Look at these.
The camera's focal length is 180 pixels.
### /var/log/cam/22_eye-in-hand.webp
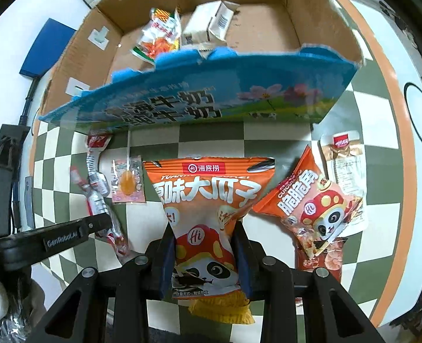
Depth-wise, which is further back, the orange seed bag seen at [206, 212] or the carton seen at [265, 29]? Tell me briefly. The carton is more distant.
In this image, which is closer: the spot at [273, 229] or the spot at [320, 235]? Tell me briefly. Should be the spot at [320, 235].
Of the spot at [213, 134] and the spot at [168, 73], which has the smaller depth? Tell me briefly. Should be the spot at [168, 73].
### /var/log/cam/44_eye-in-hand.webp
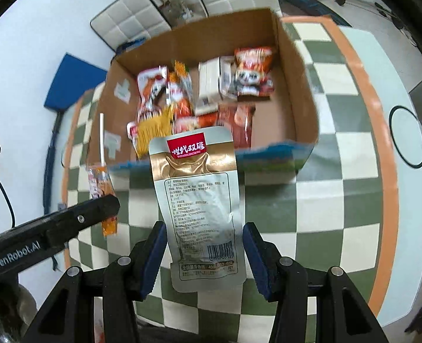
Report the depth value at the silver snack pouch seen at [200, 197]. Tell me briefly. It's 112 millimetres away.
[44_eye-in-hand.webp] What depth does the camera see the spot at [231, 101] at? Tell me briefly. It's roughly 285 millimetres from the lens.
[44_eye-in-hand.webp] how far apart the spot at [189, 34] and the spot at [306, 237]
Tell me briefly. My estimate is 391 millimetres.
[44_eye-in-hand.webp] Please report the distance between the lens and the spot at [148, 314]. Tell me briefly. Close to 289 millimetres.
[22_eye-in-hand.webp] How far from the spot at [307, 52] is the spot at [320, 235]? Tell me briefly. About 168 millimetres, straight-line.
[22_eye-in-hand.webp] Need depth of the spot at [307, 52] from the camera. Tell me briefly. It's about 79 millimetres away.
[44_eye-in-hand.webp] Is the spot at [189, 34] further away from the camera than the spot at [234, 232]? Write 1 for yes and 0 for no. 1
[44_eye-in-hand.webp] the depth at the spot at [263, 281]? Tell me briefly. Somewhere near 67 millimetres.
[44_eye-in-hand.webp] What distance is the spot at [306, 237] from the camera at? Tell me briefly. I'd estimate 229 millimetres.
